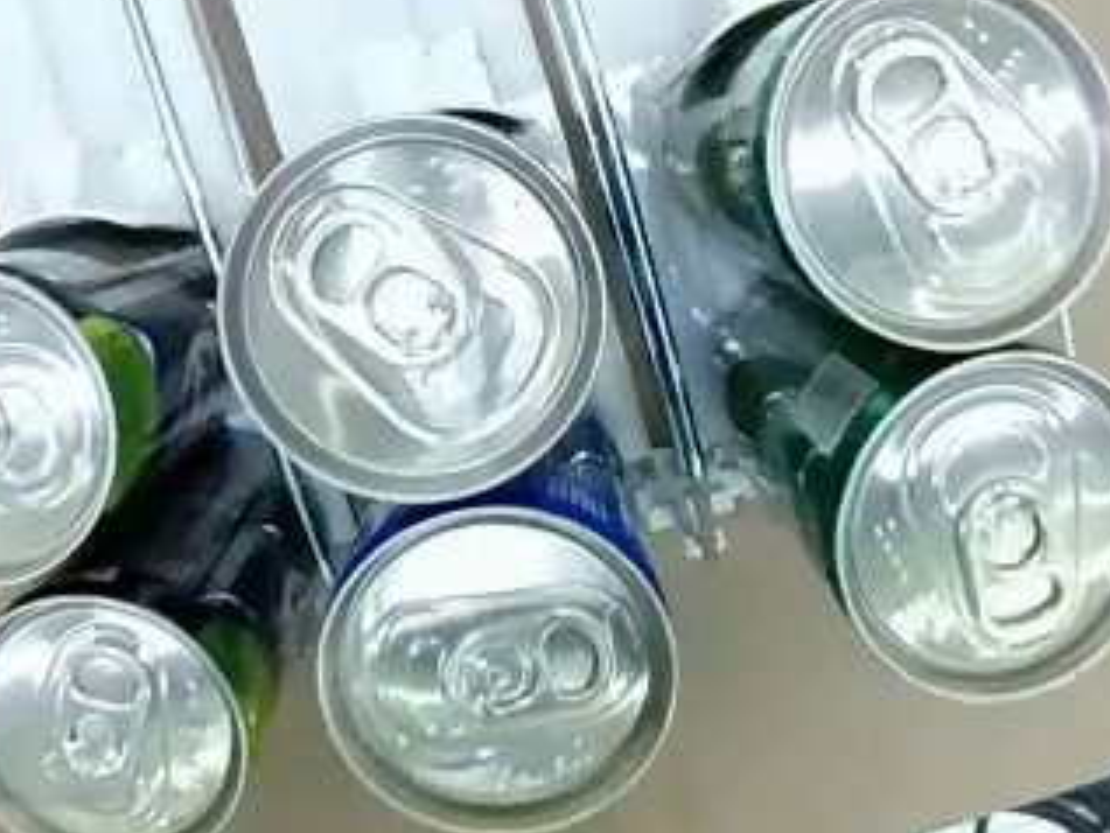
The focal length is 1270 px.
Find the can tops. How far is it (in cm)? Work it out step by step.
Position in the image: (407, 302)
Edge pixels: (330, 142), (499, 480)
Span in the image = √((499 - 330)² + (480 - 142)²) = 378 px
Real span ≈ 5.0 cm
Depth = focal length × real span / span in the image = 1270 × 5.0 / 378 = 16.8 cm
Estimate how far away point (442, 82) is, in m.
0.28
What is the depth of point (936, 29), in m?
0.15
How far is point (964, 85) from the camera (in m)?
0.15
